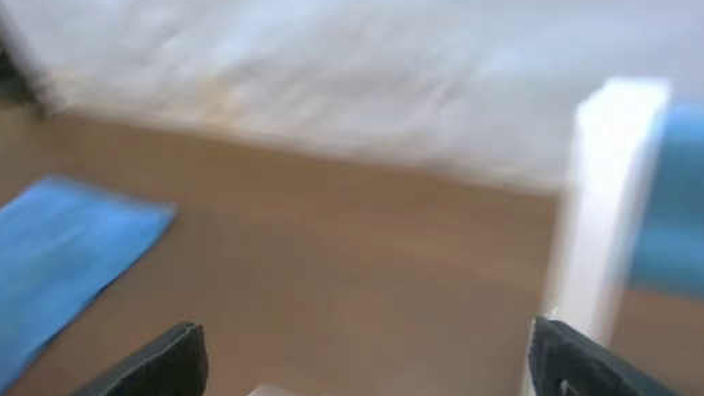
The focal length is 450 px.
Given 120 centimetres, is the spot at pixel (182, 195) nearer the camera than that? yes
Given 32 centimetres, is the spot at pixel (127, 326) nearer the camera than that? no
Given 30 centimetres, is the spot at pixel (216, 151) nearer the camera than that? no
